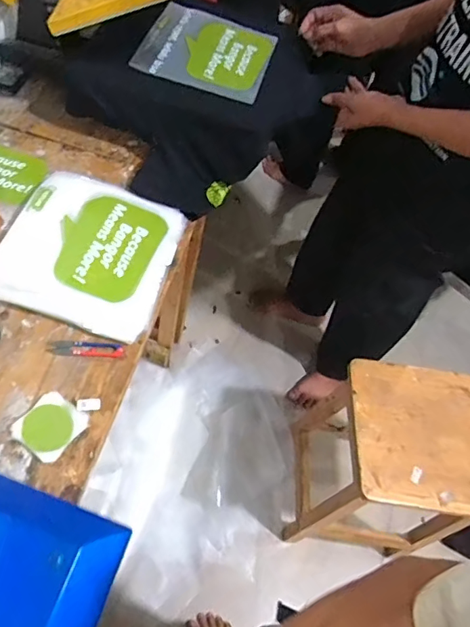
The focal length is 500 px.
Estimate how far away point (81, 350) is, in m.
0.781
